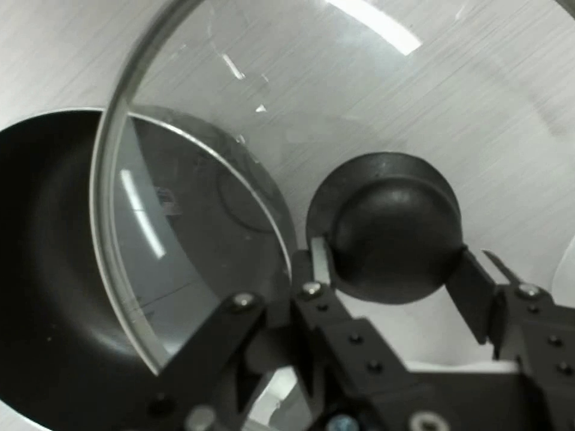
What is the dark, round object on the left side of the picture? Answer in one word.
Pot
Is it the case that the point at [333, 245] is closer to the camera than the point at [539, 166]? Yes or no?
yes
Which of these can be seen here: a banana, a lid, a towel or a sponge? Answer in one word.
Lid
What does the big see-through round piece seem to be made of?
Clear glass with a metal rim
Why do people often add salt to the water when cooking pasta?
It seasons the pasta as it cooks.
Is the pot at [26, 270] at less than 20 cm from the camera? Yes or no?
no
